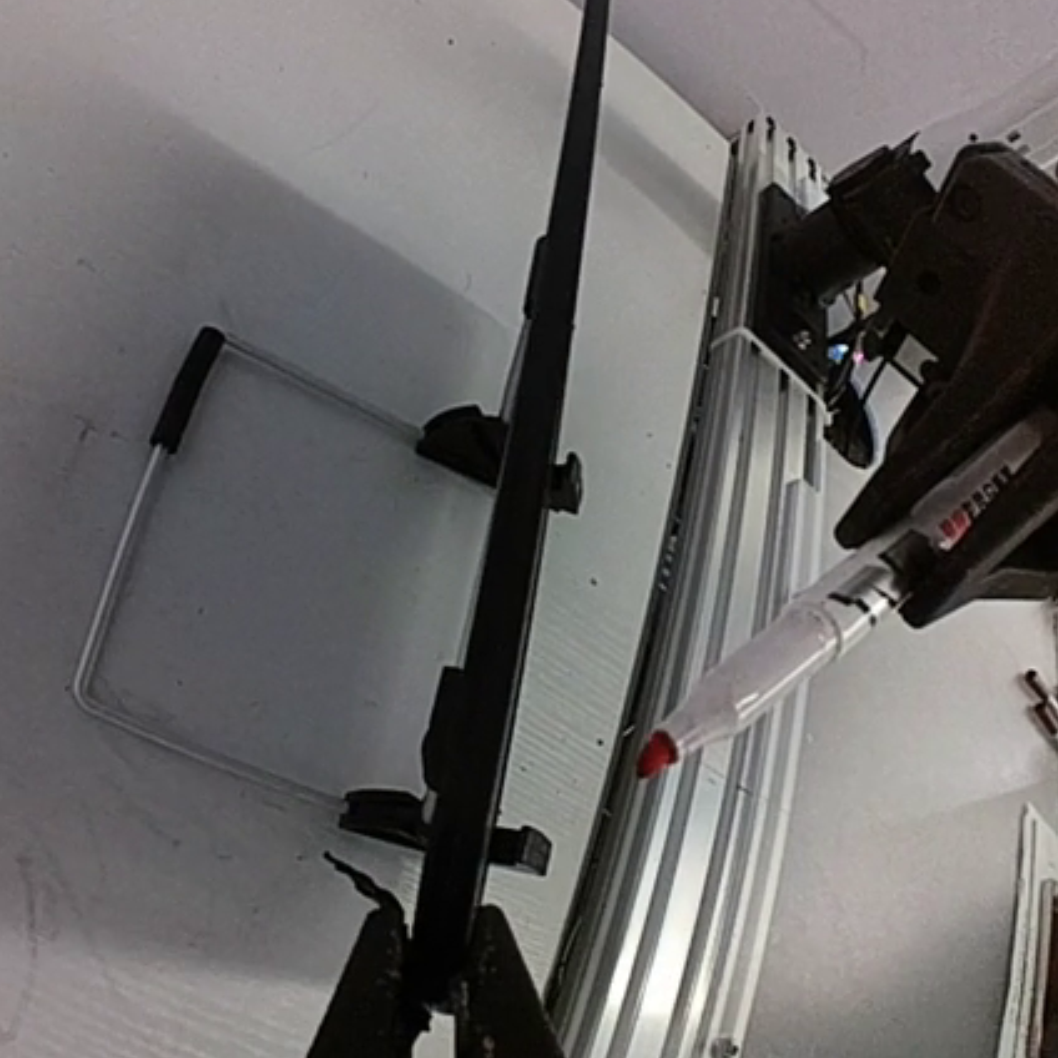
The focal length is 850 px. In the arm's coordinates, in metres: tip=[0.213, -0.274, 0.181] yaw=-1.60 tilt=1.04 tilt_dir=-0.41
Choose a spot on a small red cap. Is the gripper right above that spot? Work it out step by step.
Small red cap: at (660, 754)
Spot straight below the gripper: (139, 907)
Gap right in the image: about 0.013 m
Gap up in the image: about 0.018 m
Image right, in the arm's axes = (cos(yaw), sin(yaw)) = (cos(-1.60), sin(-1.60)) = (-0.029, -1.000)
Image up, in the arm's axes = (-sin(yaw), cos(yaw)) = (1.000, -0.029)
Move = gap right * image right + gap up * image up = 0.013 * (-0.029, -1.000) + 0.018 * (1.000, -0.029) = (0.018, -0.014) m
Goal = tip + move = (0.213, -0.274) + (0.018, -0.014) = (0.231, -0.288) m
Length of the move = sqrt(0.018^2 + (-0.014)^2) = 0.023 m
Lined up (within 0.02 m)? 0.023 >= 0.02, so no
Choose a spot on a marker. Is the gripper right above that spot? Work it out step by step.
Marker: at (827, 620)
Spot straight below the gripper: (139, 907)
Gap right in the image: about 0.035 m
Gap up in the image: about 0.035 m
Image right, in the arm's axes = (cos(yaw), sin(yaw)) = (cos(-1.60), sin(-1.60)) = (-0.029, -1.000)
Image up, in the arm's axes = (-sin(yaw), cos(yaw)) = (1.000, -0.029)
Move = gap right * image right + gap up * image up = 0.035 * (-0.029, -1.000) + 0.035 * (1.000, -0.029) = (0.034, -0.036) m
Goal = tip + move = (0.213, -0.274) + (0.034, -0.036) = (0.247, -0.310) m
Length of the move = sqrt(0.034^2 + (-0.036)^2) = 0.050 m
Lined up (within 0.02 m)? 0.050 >= 0.02, so no
